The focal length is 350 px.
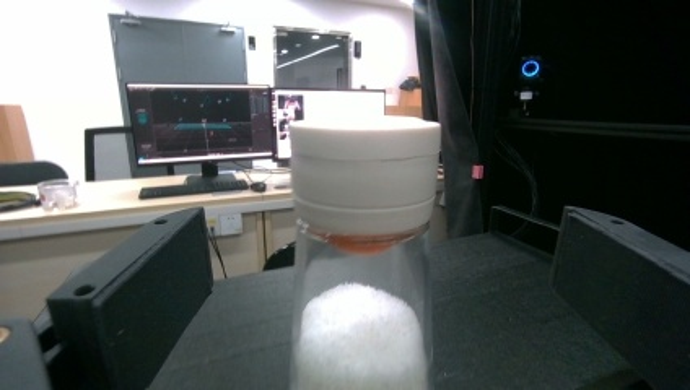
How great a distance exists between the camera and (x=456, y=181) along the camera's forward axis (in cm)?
147.7

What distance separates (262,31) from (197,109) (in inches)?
93.80

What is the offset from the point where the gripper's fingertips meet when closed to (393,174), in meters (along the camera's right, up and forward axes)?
(0.005, 0.013, 0.003)

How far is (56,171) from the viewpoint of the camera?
202.4 centimetres

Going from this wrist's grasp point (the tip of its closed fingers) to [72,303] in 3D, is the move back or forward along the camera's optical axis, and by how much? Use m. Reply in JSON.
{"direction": "back", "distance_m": 0.055}

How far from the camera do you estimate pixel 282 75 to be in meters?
3.73

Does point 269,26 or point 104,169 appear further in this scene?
point 269,26

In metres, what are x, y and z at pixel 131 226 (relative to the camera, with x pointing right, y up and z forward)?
(-0.757, -0.115, 1.251)

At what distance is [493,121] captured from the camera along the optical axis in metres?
1.38

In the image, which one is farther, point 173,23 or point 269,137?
point 173,23

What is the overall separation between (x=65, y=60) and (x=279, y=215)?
2.97 metres

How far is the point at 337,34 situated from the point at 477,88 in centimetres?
290.8

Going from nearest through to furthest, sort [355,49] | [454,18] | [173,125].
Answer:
[454,18]
[173,125]
[355,49]

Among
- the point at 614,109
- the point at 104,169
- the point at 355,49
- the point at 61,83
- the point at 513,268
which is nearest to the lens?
the point at 513,268

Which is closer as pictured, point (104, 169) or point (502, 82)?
point (502, 82)

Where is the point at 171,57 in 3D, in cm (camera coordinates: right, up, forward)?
(-159.9, 127.7, 326.5)

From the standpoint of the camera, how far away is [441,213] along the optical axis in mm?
1720

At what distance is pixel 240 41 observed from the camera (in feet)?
11.31

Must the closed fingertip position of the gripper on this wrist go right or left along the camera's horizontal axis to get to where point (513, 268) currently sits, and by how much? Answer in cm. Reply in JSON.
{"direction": "right", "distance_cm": 15.0}

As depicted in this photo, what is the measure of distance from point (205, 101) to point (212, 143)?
0.613ft

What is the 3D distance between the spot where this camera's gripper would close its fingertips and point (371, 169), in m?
0.01

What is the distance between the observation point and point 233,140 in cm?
163.3

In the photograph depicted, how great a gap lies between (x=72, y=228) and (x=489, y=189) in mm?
1531

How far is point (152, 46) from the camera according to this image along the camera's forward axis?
319.3cm

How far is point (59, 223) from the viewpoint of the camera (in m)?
1.16

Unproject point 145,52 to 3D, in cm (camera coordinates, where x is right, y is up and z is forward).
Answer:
(-179.8, 129.2, 318.5)

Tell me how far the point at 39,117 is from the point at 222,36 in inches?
69.90
